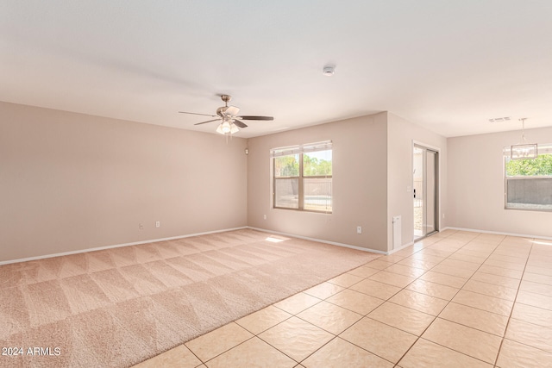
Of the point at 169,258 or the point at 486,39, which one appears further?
the point at 169,258

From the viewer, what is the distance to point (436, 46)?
231 cm

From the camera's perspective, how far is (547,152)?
5.45 m

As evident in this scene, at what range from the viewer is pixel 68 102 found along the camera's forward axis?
13.1 feet

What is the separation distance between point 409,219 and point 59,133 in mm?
6427

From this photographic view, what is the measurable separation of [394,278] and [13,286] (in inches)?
182

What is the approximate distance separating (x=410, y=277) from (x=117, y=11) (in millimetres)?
4077

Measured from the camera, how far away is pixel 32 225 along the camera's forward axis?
163 inches

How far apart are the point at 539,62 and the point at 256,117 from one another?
9.95 ft

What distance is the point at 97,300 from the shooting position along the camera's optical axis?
2758 millimetres

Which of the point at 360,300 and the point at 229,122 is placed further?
the point at 229,122

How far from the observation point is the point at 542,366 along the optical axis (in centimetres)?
176

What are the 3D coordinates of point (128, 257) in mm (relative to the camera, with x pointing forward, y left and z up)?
(4312, 2425, -1209)

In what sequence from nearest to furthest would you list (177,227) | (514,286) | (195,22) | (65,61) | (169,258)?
(195,22) → (65,61) → (514,286) → (169,258) → (177,227)

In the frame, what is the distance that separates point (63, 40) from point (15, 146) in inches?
114

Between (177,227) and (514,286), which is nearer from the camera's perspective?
(514,286)

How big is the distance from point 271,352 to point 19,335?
206cm

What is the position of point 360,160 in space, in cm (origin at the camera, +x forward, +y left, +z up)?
(478, -154, 43)

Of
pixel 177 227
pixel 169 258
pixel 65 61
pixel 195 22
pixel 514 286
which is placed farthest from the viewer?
pixel 177 227

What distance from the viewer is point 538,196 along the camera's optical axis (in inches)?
222

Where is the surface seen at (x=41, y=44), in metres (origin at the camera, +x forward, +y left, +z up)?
(2.31, 2.07, 1.23)

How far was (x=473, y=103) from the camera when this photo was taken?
3.94m

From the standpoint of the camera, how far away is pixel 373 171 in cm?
460
